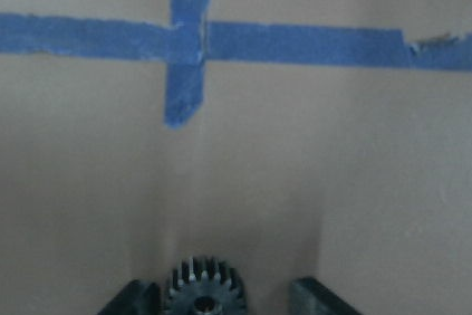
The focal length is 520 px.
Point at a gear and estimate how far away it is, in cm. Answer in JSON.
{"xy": [204, 305], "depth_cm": 14.0}
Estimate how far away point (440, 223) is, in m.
0.14
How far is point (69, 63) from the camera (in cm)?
13.2
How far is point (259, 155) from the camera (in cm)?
13.8
